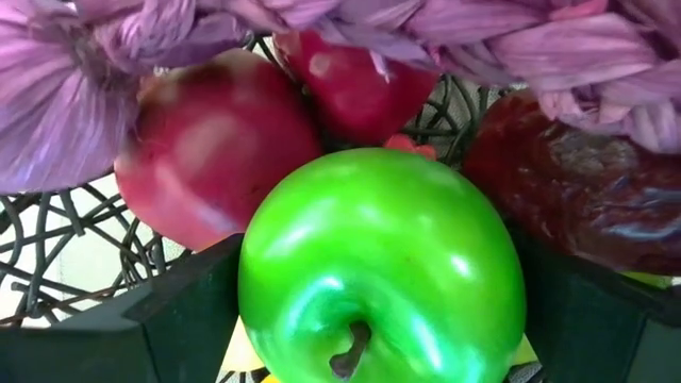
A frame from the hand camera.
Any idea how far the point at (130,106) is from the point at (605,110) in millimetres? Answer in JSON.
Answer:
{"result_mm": 110}
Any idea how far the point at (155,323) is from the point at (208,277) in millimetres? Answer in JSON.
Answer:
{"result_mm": 18}
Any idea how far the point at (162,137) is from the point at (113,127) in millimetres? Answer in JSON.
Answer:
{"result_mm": 15}
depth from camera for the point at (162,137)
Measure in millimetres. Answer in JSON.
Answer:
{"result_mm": 100}
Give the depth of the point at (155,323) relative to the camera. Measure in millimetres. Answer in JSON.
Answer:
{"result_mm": 63}
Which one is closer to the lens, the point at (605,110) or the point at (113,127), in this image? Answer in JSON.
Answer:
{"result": "point at (605,110)"}
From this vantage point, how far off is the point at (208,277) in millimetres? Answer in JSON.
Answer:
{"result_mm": 80}
